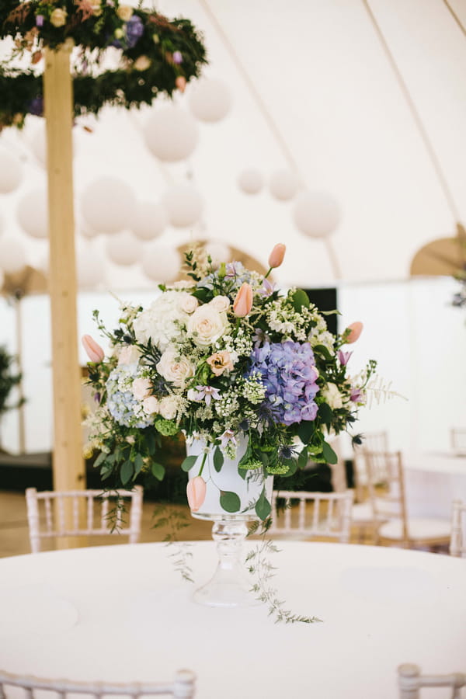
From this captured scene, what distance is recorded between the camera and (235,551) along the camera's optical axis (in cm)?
195

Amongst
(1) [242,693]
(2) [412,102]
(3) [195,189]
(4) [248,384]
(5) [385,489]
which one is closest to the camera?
(1) [242,693]

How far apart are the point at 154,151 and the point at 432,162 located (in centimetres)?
430

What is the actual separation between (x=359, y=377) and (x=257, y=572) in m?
0.63

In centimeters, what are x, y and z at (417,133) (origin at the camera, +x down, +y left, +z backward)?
(-211, -181, -773)

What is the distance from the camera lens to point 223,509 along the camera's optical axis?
5.98 feet

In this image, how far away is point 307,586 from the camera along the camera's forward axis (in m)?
2.05

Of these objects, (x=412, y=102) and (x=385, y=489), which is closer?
(x=412, y=102)

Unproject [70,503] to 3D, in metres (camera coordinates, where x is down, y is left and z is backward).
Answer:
(0.81, 0.86, -4.16)

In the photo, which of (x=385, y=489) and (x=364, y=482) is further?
(x=385, y=489)

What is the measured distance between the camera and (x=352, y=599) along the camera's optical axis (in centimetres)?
193

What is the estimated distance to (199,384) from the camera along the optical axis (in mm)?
1727

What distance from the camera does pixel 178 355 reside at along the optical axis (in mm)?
1770

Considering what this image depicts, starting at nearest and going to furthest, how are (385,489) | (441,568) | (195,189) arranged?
1. (441,568)
2. (195,189)
3. (385,489)

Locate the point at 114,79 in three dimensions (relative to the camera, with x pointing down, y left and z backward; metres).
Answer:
(-1.40, 0.62, -4.10)

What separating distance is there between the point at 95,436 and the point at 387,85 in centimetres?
618

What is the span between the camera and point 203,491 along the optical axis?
1.76 metres

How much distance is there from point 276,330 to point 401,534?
126 inches

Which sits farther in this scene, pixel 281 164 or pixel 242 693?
pixel 281 164

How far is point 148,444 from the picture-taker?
76.2 inches

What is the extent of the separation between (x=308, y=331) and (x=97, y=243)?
8602 mm

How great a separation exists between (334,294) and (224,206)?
193 centimetres

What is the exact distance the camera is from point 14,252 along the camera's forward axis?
712 cm
